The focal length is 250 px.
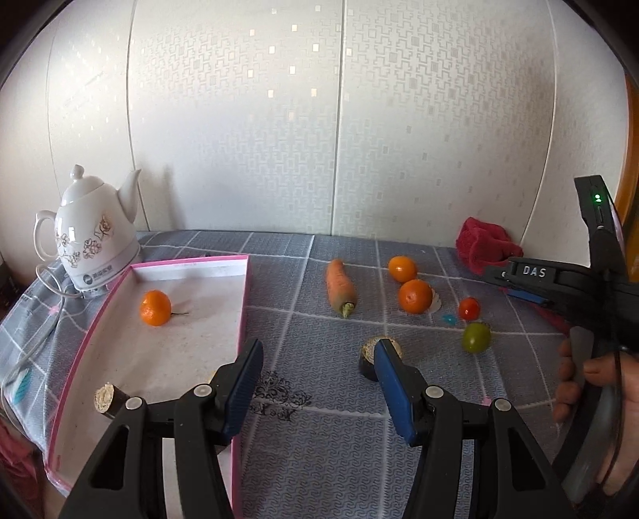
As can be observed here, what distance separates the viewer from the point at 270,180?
366mm

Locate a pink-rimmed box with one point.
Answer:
[243,280]

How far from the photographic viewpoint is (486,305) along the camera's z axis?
281 mm

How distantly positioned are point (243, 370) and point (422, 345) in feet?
0.67

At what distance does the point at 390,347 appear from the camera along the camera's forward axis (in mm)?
103

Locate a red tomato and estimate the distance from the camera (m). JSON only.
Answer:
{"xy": [469, 308], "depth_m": 0.250}

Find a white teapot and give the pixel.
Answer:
(94, 240)

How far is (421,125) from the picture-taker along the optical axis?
287mm

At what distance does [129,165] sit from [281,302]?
1.395ft

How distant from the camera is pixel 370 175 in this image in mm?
348

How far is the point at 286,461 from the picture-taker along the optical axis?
144 millimetres

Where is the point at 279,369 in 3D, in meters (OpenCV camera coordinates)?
(-0.034, 0.082, 0.211)

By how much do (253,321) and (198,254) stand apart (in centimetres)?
17.7

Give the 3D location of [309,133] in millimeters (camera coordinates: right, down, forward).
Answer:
(-11, -212, 317)

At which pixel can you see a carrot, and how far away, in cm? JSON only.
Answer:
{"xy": [340, 286], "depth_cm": 26.3}

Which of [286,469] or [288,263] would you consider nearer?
[286,469]

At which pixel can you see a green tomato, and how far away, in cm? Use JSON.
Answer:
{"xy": [476, 337], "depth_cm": 20.9}

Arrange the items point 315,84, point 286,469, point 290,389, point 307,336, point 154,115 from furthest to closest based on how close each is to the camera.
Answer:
point 154,115
point 315,84
point 307,336
point 290,389
point 286,469

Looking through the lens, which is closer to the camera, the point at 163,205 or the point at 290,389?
the point at 290,389

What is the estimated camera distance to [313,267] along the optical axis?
33.4cm

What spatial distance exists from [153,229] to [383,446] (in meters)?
0.55

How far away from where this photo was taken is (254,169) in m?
0.36
